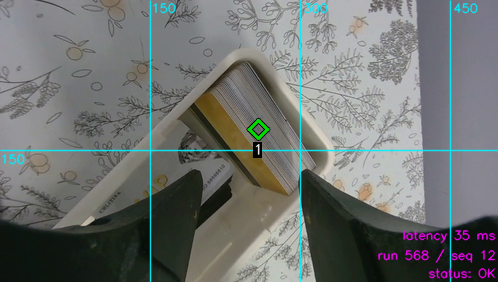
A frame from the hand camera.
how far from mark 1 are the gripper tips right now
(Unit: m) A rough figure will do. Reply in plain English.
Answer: Close to 0.03 m.
